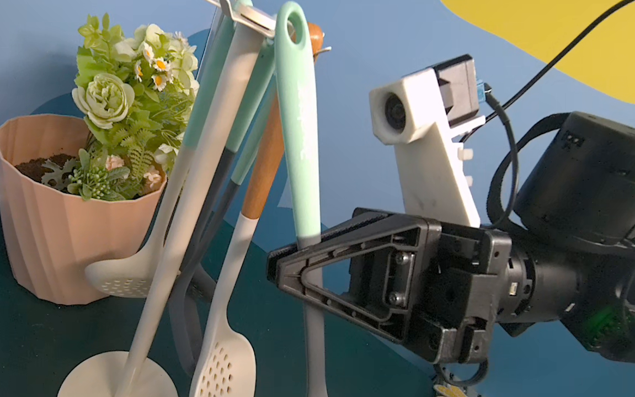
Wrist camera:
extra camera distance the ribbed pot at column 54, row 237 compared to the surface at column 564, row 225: 4.8 inches
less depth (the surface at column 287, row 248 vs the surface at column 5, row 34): the surface at column 287, row 248
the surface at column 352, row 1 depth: 27.1 inches
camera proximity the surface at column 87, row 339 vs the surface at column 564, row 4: the surface at column 87, row 339
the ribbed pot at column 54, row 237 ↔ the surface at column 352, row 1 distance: 23.0 inches
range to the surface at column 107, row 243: 15.9 inches
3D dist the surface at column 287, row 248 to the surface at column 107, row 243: 12.2 inches
